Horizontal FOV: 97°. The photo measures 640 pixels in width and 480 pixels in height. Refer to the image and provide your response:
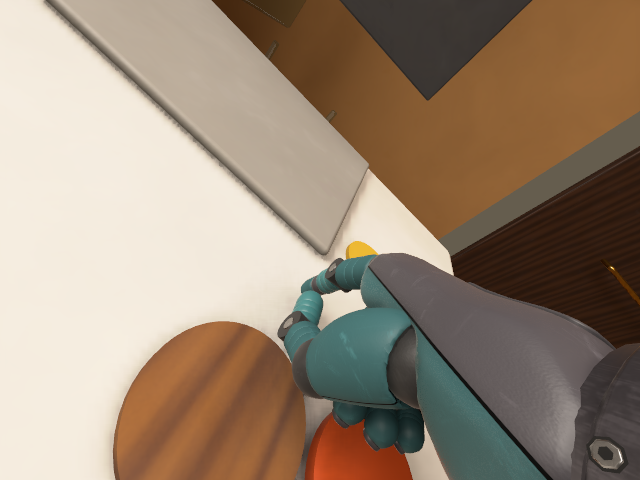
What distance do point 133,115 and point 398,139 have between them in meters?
1.434

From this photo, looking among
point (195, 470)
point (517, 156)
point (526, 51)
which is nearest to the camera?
point (195, 470)

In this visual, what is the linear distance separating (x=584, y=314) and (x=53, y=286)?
225.3 centimetres

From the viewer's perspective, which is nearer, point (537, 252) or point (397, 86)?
point (397, 86)

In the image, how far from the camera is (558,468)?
0.134ft

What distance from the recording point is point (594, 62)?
112.4cm

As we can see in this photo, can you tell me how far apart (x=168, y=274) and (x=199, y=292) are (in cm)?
2.0

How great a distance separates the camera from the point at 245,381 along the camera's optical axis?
14.7 cm

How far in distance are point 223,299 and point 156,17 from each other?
0.316m

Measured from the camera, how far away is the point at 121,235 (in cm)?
15.4

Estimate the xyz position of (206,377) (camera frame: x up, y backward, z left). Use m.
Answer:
(-0.066, -0.136, 0.055)

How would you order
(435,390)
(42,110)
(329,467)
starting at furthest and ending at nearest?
(42,110) > (329,467) > (435,390)

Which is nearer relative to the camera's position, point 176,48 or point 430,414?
point 430,414

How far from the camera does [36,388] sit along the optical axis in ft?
0.335

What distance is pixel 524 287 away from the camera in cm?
163.6

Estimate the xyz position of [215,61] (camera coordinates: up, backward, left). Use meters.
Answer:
(0.208, -0.327, 0.122)

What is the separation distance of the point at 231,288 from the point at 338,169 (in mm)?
258

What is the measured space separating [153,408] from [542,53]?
1.653 meters

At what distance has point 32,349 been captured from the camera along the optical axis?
0.107 metres

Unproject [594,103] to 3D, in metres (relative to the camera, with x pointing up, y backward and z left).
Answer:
(0.575, -1.185, -1.156)

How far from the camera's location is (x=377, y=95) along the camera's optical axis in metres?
1.391

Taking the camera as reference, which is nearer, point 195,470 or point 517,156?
point 195,470

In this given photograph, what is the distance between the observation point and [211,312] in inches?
6.39
